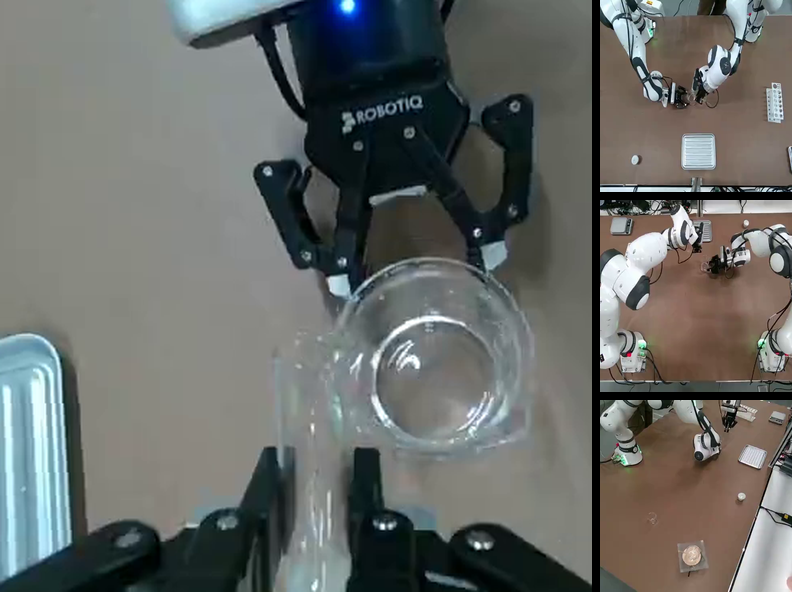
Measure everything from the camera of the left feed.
<question>Compute the depth of the test tube seen at column 309, row 432 in camera coordinates. Use centimeters. Reply in plain English.</question>
<answer>The test tube seen at column 309, row 432 appears at a camera distance of 16.3 centimetres.</answer>
<question>What's the camera's distance to the spot at pixel column 506, row 589 in centimeters? Reply in plain English.</question>
<answer>The distance between the camera and the spot at pixel column 506, row 589 comes out to 8.7 centimetres.</answer>
<question>which of the spot at pixel column 115, row 588 and the spot at pixel column 484, row 50 does the camera see from farther away
Reply in plain English.</question>
<answer>Comparing how far the spot at pixel column 115, row 588 and the spot at pixel column 484, row 50 are from the camera, the farther is the spot at pixel column 484, row 50.</answer>
